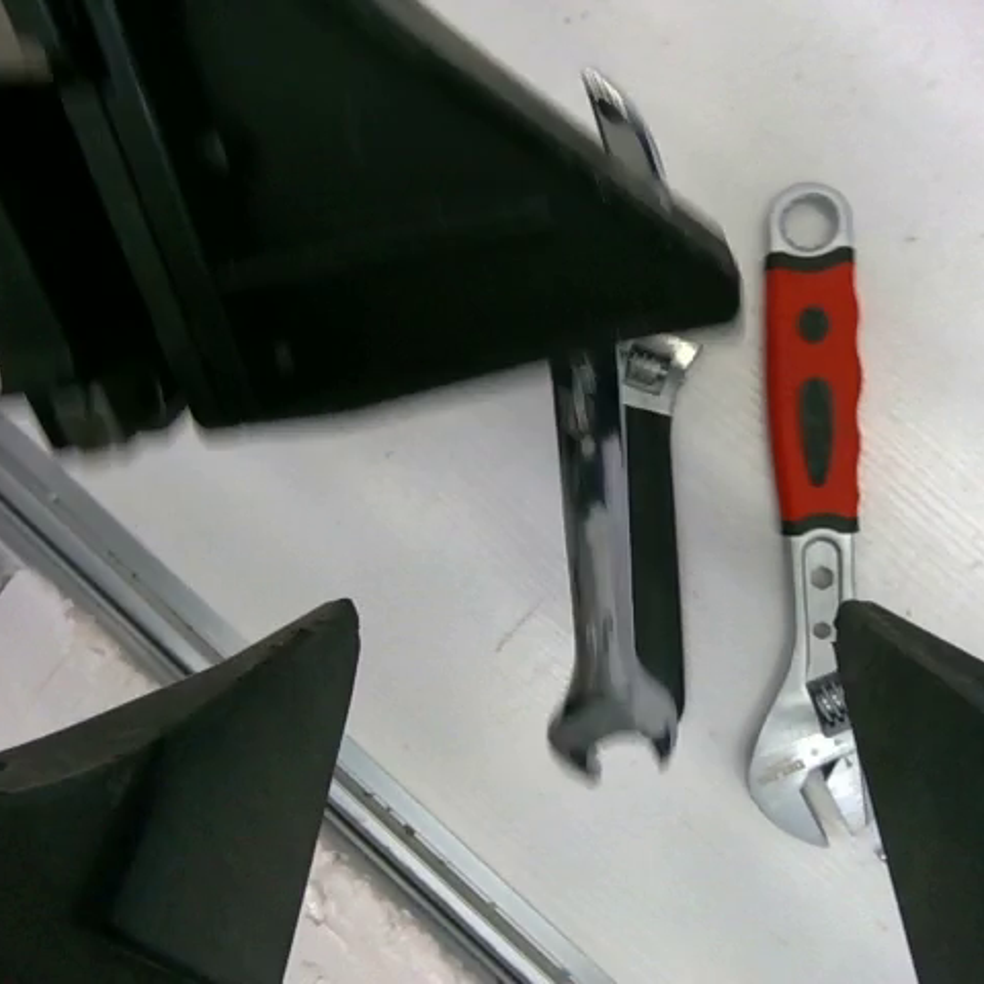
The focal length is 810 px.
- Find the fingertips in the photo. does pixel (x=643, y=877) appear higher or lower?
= Lower.
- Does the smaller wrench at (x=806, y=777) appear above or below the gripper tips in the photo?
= Below.
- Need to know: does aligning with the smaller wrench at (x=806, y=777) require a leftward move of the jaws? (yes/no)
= No.
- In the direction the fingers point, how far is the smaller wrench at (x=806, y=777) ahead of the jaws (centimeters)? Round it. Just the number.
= 4
